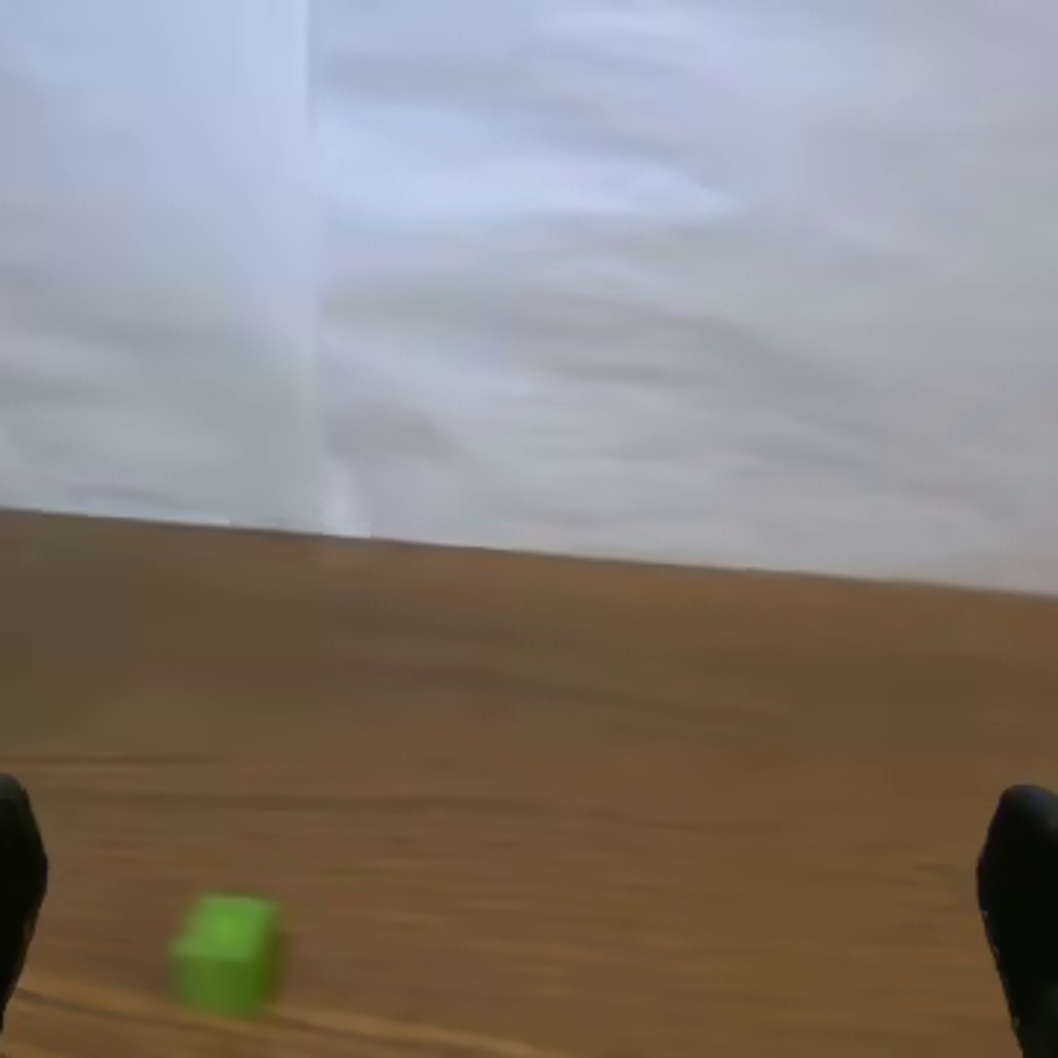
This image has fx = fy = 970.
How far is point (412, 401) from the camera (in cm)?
64.0
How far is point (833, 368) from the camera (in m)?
0.588
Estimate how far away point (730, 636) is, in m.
0.569
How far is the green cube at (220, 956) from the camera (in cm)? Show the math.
Actual size ≈ 3.3 cm
Edges: (174, 956), (274, 956)
Size in pixels = 274 − 174 = 100 px
Distance = focal length × actual size / size in pixels = 970 × 3.3 / 100 = 32.0 cm
